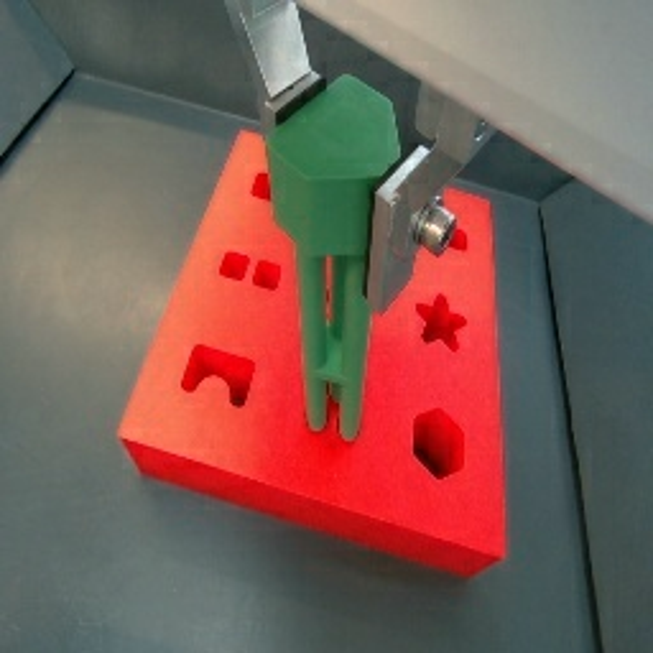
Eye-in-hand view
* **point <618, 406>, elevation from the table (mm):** 36
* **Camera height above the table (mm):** 276
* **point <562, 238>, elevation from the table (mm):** 20
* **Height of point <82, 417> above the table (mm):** 0
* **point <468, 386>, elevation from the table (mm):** 50
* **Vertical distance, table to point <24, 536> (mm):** 0
